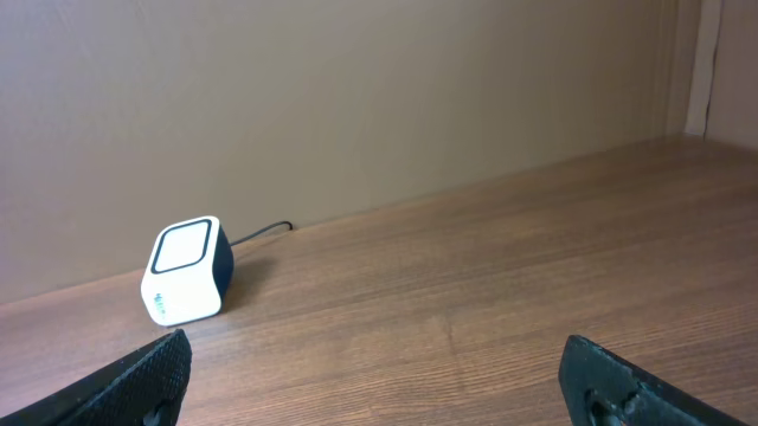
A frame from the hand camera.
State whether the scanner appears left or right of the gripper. Left, as far as I can tell.
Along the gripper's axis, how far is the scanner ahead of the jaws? Around 309mm to go.
